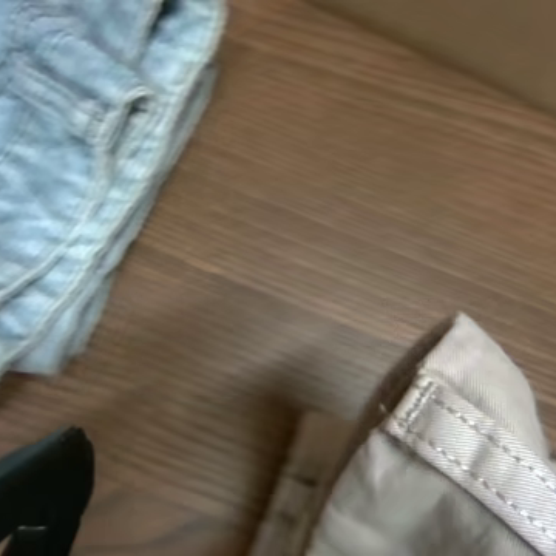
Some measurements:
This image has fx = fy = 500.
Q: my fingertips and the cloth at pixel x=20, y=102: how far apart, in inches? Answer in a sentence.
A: The cloth at pixel x=20, y=102 is located 7.0 in from the end effector's fingertips.
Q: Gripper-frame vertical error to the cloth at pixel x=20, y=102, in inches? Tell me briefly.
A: Shift 2.0 in up.
